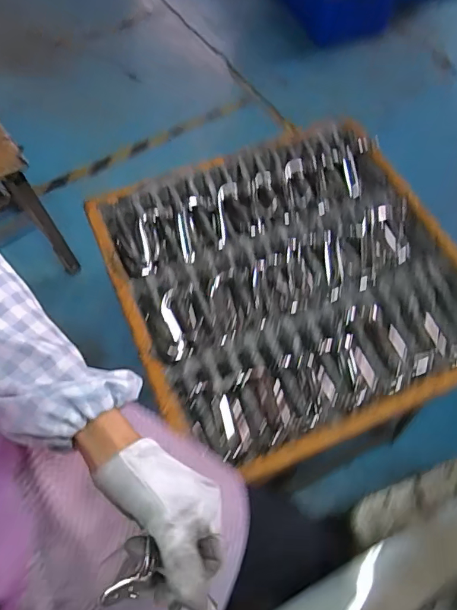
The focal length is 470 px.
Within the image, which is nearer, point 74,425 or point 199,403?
point 74,425

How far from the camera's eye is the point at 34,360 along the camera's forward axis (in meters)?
0.354

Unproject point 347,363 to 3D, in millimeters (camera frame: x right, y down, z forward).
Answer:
(182, 90, 705)

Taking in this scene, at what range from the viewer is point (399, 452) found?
1.257 metres

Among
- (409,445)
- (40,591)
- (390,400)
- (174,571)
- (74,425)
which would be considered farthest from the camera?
(409,445)

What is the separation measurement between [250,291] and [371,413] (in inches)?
10.85

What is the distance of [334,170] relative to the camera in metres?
0.933

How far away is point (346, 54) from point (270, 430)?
1864mm

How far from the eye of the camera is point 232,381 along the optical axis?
700mm

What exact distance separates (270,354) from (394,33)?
1869 mm

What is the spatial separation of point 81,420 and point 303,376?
0.438 meters

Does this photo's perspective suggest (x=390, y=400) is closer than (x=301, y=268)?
Yes

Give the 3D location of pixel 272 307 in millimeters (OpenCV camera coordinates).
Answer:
(73, 5, 776)

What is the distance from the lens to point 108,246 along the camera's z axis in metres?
0.797

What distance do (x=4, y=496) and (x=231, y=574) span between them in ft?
0.788

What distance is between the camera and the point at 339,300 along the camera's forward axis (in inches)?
30.66

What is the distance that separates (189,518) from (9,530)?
0.526ft

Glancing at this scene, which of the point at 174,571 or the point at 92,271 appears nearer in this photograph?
the point at 174,571

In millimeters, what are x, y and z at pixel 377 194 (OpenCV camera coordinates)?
(277, -204, 866)

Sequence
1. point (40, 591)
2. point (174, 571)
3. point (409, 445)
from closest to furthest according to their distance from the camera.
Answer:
point (174, 571)
point (40, 591)
point (409, 445)

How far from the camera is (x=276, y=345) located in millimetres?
725

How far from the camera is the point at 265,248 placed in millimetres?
822

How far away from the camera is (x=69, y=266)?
4.693ft
